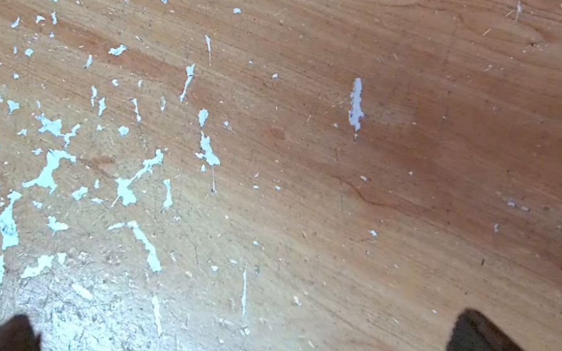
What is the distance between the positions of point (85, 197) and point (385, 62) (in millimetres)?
194

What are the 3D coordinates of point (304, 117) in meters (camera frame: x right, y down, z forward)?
(0.013, -0.033, 0.250)

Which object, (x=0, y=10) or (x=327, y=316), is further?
(x=0, y=10)

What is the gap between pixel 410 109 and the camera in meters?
0.245

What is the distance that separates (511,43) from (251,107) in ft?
0.490

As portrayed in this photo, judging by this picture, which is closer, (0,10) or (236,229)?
(236,229)

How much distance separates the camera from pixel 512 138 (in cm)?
24.0

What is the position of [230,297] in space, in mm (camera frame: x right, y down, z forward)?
(-29, 60, 250)

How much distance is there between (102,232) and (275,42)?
148 mm

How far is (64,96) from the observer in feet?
0.865

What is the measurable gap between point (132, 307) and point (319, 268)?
0.107 meters

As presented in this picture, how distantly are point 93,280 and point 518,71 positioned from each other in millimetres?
264

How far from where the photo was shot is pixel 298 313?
0.809 feet

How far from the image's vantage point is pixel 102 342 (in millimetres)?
255

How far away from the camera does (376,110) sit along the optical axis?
24.7 cm

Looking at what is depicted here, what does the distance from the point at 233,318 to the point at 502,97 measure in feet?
0.605

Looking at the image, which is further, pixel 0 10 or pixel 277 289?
pixel 0 10

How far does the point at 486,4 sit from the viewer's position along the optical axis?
0.799 ft

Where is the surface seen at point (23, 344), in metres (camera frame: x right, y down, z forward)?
(-0.053, 0.032, 0.091)

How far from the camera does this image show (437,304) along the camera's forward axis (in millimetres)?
241

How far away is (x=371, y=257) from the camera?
244mm
